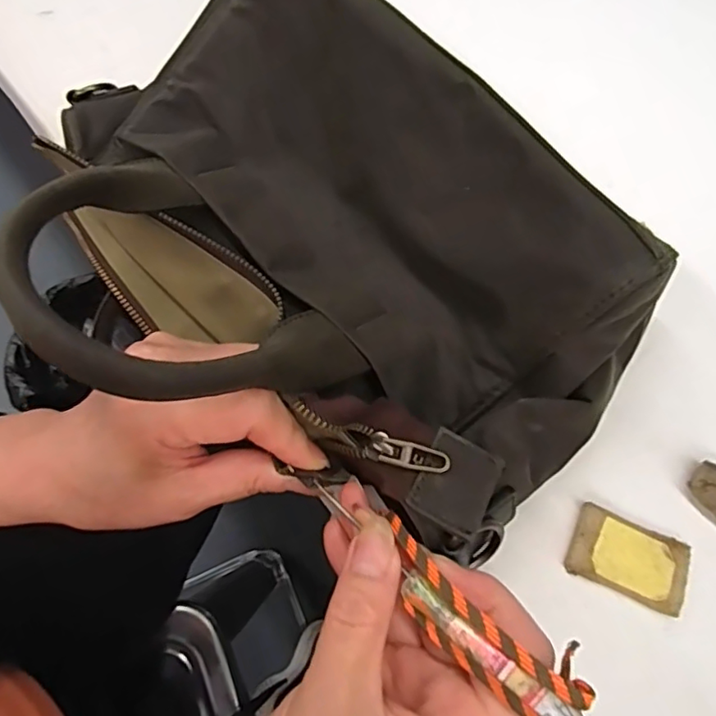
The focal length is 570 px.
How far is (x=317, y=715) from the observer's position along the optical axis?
0.583 ft

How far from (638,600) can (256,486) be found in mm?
168

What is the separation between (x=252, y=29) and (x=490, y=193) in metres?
0.150

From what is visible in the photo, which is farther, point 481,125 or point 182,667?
point 182,667

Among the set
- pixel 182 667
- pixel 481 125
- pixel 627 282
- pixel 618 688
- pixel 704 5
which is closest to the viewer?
pixel 627 282

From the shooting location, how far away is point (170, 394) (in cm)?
17.4

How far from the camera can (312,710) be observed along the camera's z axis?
0.179 meters

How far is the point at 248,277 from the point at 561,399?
141 mm

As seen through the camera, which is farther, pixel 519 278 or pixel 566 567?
pixel 566 567

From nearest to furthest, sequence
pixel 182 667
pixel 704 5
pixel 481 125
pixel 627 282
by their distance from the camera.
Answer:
pixel 627 282 < pixel 481 125 < pixel 704 5 < pixel 182 667

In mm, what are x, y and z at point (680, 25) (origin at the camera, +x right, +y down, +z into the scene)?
(215, -224, 382)

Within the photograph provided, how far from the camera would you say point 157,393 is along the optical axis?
17.2 centimetres

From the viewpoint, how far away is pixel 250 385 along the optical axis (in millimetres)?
193

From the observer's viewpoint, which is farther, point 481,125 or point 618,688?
point 618,688

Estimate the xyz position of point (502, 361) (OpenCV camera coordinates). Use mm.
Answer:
(62, 1, 251)

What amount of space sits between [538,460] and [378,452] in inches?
2.86

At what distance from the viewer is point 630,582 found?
0.252 meters

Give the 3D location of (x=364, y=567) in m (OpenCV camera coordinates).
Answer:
(0.002, 0.071, 0.197)

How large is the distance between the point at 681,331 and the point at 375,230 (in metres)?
0.169

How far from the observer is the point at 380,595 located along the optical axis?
191 millimetres

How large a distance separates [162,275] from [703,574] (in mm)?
279

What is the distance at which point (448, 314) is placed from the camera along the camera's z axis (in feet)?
0.880

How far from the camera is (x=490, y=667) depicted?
17.8 centimetres
